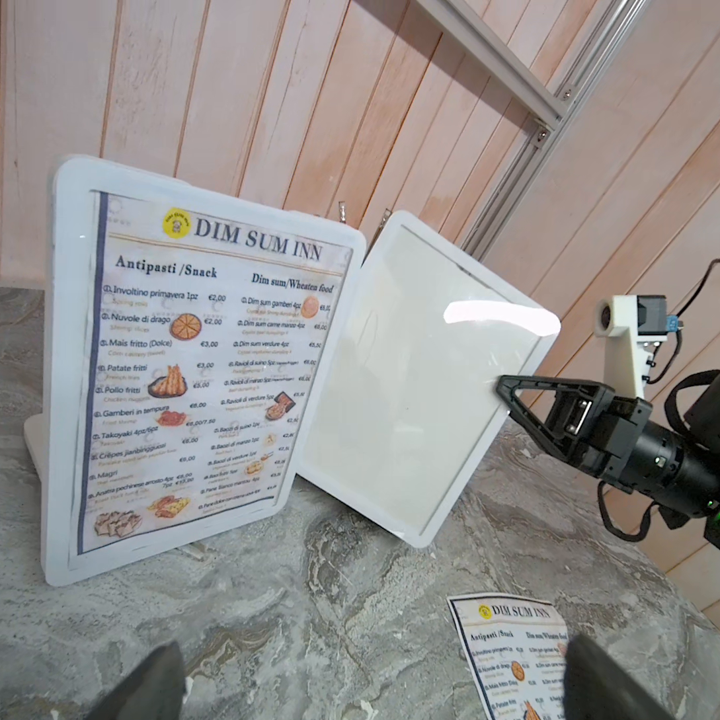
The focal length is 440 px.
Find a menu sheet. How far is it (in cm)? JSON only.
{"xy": [214, 293], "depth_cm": 23.2}
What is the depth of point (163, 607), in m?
0.279
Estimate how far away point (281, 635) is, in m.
0.302
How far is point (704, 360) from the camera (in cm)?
64.7
